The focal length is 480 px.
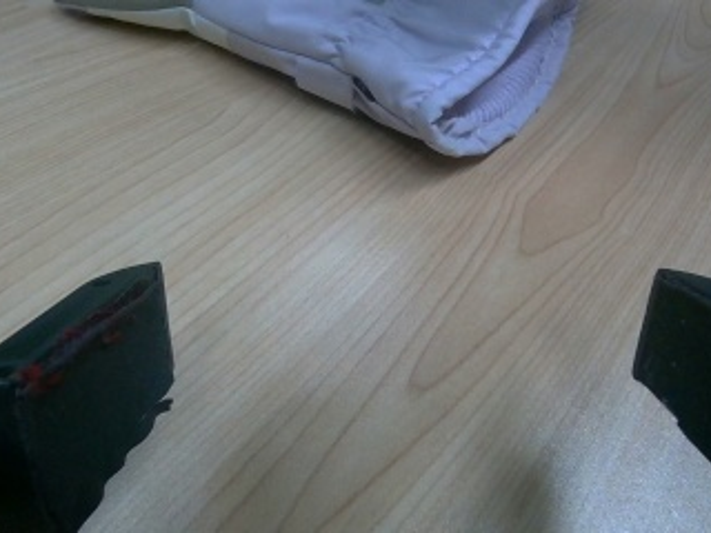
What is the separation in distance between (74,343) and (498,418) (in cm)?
9.5

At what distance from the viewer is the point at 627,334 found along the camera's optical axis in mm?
133

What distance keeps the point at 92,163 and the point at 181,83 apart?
0.058 meters

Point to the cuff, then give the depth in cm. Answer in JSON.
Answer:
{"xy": [421, 54], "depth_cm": 16.3}

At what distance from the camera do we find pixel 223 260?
0.485 ft

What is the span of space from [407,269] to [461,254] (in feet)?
0.060

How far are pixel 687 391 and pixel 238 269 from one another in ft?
0.374

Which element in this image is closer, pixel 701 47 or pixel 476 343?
pixel 476 343

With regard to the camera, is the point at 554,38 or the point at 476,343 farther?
the point at 554,38

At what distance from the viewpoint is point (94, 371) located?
2.53 inches

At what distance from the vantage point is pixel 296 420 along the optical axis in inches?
4.61

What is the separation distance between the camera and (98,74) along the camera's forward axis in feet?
0.699

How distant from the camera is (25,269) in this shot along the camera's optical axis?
0.145m

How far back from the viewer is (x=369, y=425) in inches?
4.60

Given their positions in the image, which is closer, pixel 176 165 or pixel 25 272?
pixel 25 272

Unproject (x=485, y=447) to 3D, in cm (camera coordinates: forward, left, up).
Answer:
(11.4, -3.1, -4.3)

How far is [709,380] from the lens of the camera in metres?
0.073

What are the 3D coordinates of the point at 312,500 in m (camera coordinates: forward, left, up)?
(0.106, 0.010, -0.052)
